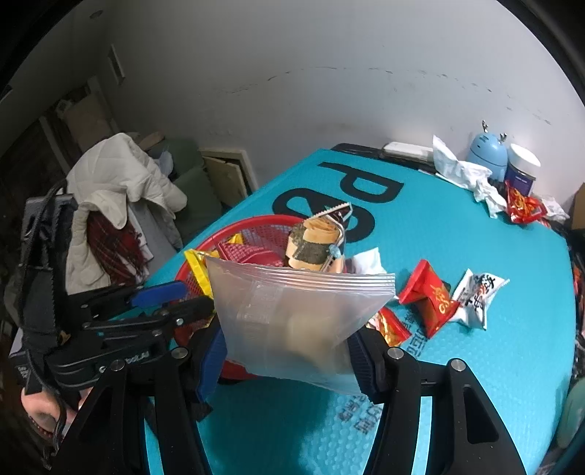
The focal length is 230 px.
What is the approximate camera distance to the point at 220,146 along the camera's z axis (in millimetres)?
919

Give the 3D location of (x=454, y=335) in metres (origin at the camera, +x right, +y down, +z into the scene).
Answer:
(0.169, 0.087, 0.171)

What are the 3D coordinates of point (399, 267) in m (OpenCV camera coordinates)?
(0.130, 0.021, 0.241)

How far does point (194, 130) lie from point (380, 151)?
93.3 centimetres

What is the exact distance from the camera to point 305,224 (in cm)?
20.7

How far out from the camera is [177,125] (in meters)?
1.035

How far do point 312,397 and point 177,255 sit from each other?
279 mm

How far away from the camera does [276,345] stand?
0.305ft

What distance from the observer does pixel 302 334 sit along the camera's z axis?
0.090 metres

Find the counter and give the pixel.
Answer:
(494, 365)

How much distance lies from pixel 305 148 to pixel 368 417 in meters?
0.661

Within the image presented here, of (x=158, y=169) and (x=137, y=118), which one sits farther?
(x=137, y=118)

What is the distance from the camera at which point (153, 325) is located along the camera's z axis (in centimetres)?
12.1

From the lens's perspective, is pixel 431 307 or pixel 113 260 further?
pixel 113 260

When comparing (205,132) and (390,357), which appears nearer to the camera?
(390,357)

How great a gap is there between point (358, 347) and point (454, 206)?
1.061ft

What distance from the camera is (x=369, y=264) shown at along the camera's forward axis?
8.40 inches

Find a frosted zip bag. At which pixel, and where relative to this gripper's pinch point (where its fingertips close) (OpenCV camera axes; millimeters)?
(296,314), offset (2, -10, -39)

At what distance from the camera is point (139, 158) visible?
0.567 meters
